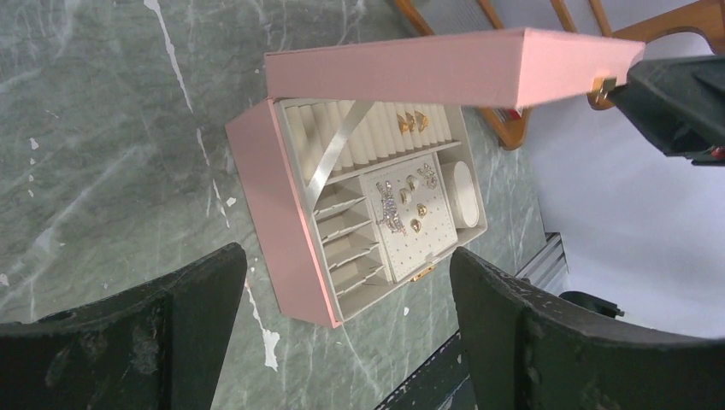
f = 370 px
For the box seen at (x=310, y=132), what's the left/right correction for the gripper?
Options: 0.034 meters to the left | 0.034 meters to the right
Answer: 0.034 meters to the left
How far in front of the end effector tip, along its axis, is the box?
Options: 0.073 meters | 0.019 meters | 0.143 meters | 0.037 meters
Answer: 0.143 meters
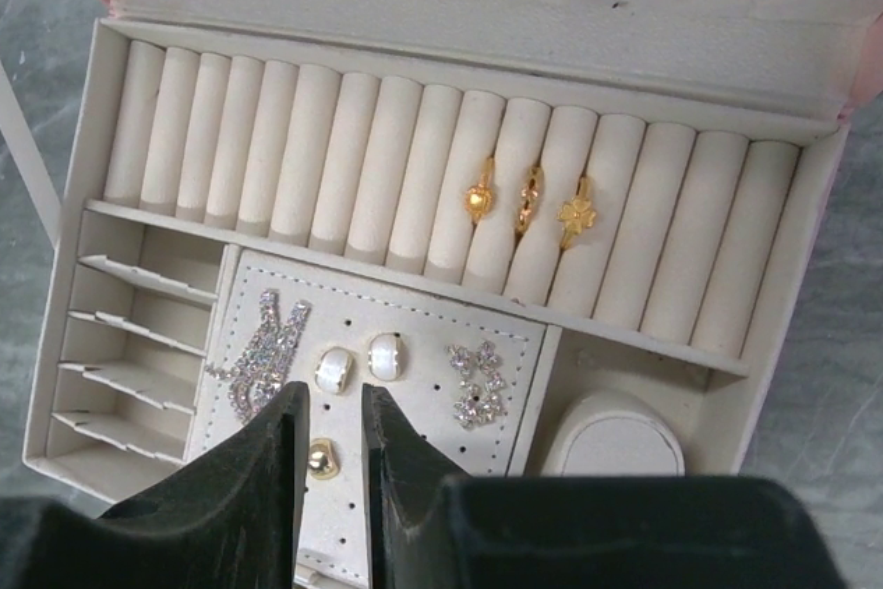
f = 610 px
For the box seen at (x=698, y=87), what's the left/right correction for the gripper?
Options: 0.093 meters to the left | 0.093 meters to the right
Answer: 0.093 meters to the right
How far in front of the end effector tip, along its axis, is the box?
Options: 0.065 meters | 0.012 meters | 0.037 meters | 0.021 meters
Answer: 0.065 meters
